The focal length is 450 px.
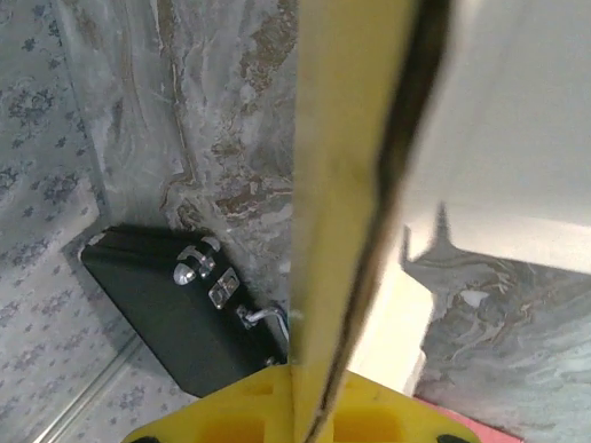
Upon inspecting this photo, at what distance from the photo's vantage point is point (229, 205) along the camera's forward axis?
1.430 ft

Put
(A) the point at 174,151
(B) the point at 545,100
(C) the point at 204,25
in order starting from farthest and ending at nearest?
(A) the point at 174,151
(C) the point at 204,25
(B) the point at 545,100

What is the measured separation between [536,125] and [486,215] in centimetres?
6.6

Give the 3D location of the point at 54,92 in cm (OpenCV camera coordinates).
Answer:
(-24.7, -13.3, 45.2)

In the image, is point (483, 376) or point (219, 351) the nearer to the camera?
point (483, 376)

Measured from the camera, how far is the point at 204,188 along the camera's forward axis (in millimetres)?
438

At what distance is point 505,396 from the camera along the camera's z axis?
0.413 meters

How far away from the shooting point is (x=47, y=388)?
0.695 meters

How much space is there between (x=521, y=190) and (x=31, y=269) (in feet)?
1.778

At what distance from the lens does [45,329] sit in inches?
24.50

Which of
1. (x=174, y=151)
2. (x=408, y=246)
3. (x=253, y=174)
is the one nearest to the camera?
(x=408, y=246)

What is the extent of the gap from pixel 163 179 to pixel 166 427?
1.384 feet

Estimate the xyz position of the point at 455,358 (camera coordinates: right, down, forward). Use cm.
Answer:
(14.7, 12.7, 41.3)

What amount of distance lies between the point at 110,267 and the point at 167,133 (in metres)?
0.192

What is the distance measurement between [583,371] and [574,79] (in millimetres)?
245

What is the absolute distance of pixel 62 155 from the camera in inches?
19.73

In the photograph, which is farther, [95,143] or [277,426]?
[95,143]

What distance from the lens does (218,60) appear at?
32.6 cm

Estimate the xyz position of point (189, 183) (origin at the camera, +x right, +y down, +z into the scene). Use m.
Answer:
(-0.106, -0.038, 0.447)

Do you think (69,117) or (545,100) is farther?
(69,117)

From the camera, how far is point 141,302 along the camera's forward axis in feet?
1.762

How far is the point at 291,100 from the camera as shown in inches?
12.46

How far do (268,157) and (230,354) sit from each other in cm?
25.1
